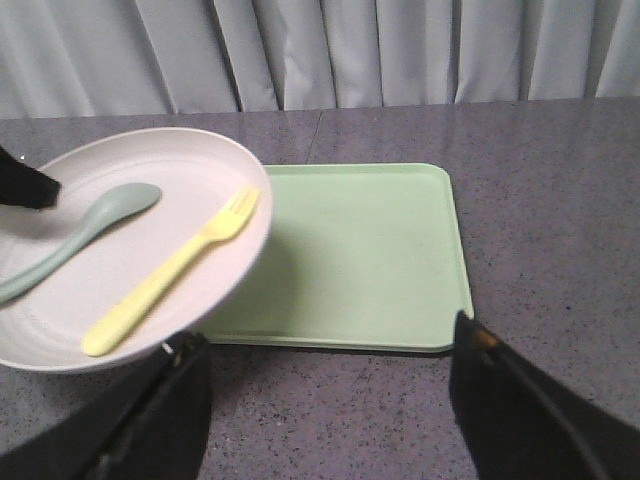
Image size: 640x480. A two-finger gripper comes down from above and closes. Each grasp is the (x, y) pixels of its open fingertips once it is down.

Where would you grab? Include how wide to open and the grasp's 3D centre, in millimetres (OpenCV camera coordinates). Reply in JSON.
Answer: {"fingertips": [[320, 363], [325, 336]], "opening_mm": 26, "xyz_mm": [4, 89, 362]}

